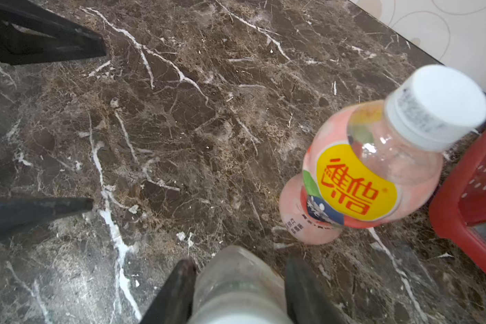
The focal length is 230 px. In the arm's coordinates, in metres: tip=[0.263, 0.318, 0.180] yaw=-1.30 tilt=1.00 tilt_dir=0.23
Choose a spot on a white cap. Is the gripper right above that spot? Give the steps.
White cap: at (438, 105)
Spot straight below the gripper: (232, 280)
Gap right in the image ≈ 0.072 m
Gap up in the image ≈ 0.051 m
Image right, in the arm's axes = (cos(yaw), sin(yaw)) = (cos(-1.30), sin(-1.30)) = (0.267, -0.964)
Image up, in the arm's axes = (-sin(yaw), cos(yaw)) = (0.964, 0.267)
Move = gap right * image right + gap up * image up = 0.072 * (0.267, -0.964) + 0.051 * (0.964, 0.267) = (0.068, -0.056) m
Goal = tip + move = (0.263, 0.318) + (0.068, -0.056) = (0.331, 0.262) m
Distance to move = sqrt(0.068^2 + (-0.056)^2) = 0.088 m
Lined up (within 0.02 m)? 0.088 >= 0.02, so no
